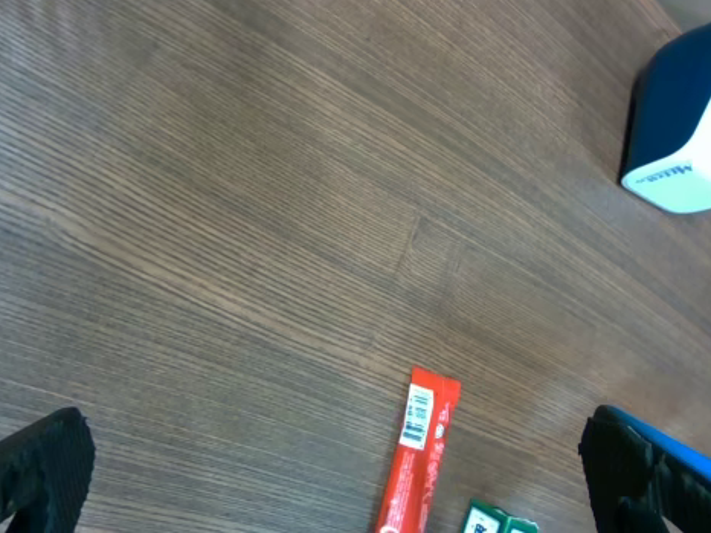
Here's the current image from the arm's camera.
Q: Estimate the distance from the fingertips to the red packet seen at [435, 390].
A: roughly 20.1 centimetres
